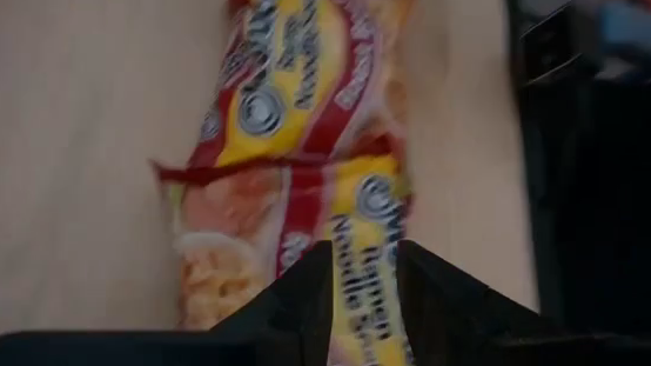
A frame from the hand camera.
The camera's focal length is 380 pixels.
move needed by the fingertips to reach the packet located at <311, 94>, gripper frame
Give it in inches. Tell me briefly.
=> 0.8 inches left, 1.5 inches up and 3.4 inches forward.
